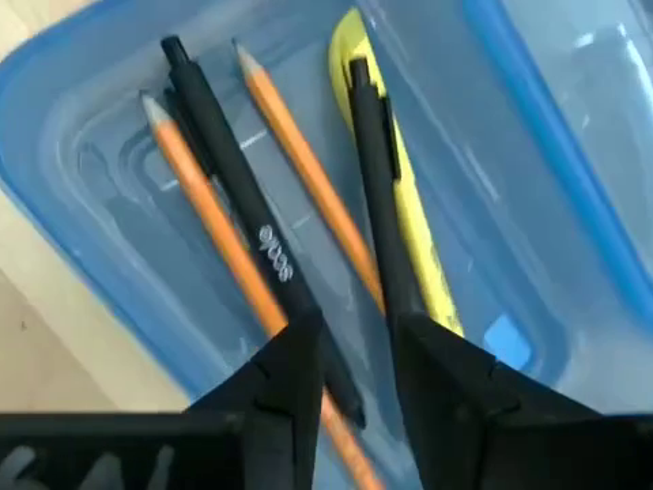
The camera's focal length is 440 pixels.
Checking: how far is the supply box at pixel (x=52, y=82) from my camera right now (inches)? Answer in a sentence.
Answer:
Relative to the camera, the supply box at pixel (x=52, y=82) sits at a depth of 5.0 inches.
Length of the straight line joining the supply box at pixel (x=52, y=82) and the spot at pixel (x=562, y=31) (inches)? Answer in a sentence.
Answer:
The supply box at pixel (x=52, y=82) and the spot at pixel (x=562, y=31) sit about 7.8 inches from each other.
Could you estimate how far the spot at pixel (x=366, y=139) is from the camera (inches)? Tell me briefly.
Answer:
The depth of the spot at pixel (x=366, y=139) is 5.9 inches.
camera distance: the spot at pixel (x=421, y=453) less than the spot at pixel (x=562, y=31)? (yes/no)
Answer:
Yes
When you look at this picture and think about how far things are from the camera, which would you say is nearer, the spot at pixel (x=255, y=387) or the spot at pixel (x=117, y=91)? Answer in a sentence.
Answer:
Checking the spot at pixel (x=255, y=387) against the spot at pixel (x=117, y=91), the one with less depth is the spot at pixel (x=255, y=387).
